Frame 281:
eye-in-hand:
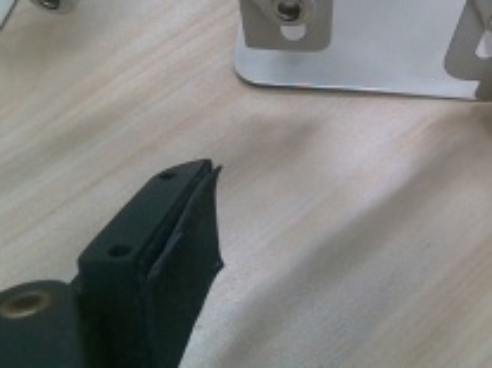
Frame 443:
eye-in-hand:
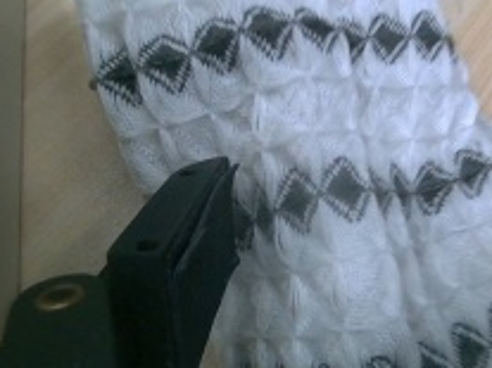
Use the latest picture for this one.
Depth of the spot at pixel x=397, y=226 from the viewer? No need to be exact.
106 millimeters
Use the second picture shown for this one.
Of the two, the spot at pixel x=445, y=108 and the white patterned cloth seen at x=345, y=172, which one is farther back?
The spot at pixel x=445, y=108
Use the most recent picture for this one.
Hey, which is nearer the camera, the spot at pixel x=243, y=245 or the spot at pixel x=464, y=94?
The spot at pixel x=243, y=245
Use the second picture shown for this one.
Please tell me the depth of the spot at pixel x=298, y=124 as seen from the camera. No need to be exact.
106 millimeters
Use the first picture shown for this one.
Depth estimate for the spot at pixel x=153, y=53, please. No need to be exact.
176 millimeters
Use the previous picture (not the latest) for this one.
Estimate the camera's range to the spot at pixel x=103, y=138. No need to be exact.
163 millimeters
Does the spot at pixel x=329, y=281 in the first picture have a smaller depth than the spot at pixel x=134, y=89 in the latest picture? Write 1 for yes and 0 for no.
0
